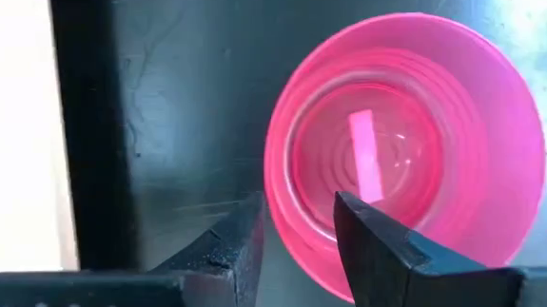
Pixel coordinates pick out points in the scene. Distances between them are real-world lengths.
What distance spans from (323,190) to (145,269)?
10.1cm

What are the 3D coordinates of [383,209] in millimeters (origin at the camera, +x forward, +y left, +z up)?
(171, -61, -31)

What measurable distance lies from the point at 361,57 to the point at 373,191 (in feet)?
0.235

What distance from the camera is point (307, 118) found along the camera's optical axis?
6.48 inches

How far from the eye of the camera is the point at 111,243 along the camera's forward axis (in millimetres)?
155

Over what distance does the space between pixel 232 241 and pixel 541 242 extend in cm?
21.2

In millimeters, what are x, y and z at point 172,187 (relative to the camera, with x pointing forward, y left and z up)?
(158, 51, -17)

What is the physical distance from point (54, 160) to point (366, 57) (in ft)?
0.469

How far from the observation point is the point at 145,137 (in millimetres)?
157

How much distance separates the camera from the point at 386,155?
0.171 meters

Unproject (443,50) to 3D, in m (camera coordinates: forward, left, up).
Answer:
(0.146, -0.081, 0.049)

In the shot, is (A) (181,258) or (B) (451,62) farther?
(B) (451,62)

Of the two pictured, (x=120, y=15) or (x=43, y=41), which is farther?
(x=120, y=15)

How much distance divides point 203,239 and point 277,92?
0.108 metres

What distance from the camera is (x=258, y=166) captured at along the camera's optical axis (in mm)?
164

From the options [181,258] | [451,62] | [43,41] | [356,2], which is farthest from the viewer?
[356,2]

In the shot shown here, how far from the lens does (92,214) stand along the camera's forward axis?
0.154 m

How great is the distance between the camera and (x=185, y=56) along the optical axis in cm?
15.8

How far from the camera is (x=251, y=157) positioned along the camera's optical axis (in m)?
0.163

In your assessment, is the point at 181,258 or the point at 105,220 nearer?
the point at 181,258

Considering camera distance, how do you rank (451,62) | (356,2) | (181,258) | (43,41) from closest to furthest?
1. (181,258)
2. (43,41)
3. (451,62)
4. (356,2)

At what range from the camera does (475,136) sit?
0.158 meters

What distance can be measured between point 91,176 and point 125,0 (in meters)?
0.089
